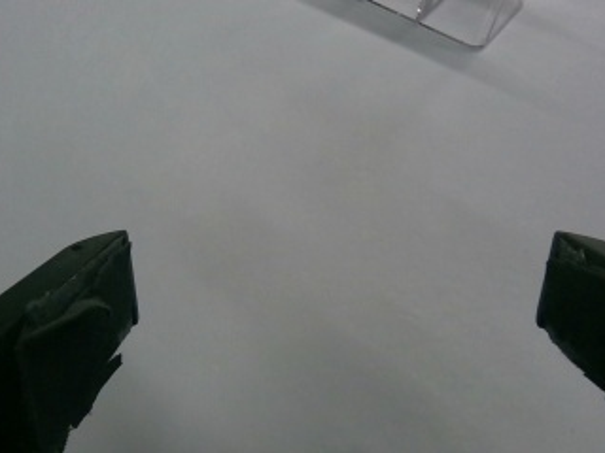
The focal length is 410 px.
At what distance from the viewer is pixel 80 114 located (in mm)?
235

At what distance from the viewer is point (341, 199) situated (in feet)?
0.657

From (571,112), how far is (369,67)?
0.365ft

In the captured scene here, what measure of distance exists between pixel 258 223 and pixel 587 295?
0.464 ft

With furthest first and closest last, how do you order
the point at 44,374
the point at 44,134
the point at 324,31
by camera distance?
1. the point at 324,31
2. the point at 44,134
3. the point at 44,374

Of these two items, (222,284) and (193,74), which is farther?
(193,74)

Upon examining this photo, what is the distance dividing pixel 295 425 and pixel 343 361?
0.030 meters

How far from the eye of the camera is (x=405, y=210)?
0.196 meters

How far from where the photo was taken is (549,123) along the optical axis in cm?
21.7

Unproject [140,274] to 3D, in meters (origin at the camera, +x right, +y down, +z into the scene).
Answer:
(-0.074, 0.022, 0.187)

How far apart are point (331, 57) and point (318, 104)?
0.038 m

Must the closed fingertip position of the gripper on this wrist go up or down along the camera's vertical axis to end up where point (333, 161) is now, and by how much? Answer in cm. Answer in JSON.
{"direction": "up", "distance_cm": 4.0}

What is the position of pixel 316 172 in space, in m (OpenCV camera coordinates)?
(0.007, -0.027, 0.208)

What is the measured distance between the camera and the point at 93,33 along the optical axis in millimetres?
267

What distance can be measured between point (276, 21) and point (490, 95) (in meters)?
0.139

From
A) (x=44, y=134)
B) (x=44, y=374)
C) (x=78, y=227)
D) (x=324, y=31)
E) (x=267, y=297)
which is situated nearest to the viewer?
(x=44, y=374)

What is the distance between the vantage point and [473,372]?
0.163m

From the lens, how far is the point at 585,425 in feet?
0.503

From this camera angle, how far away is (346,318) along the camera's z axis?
0.571 ft

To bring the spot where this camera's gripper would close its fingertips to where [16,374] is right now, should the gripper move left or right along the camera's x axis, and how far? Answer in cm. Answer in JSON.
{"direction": "left", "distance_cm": 4.7}

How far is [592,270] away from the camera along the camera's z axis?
7.5cm

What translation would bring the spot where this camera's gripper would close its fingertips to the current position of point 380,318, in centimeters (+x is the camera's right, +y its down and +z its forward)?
(2.6, 3.2, 6.1)

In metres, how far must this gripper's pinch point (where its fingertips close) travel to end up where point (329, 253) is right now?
0.075

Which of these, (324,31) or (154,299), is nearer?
(154,299)

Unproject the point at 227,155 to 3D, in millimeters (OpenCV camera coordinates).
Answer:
(-39, -37, 215)
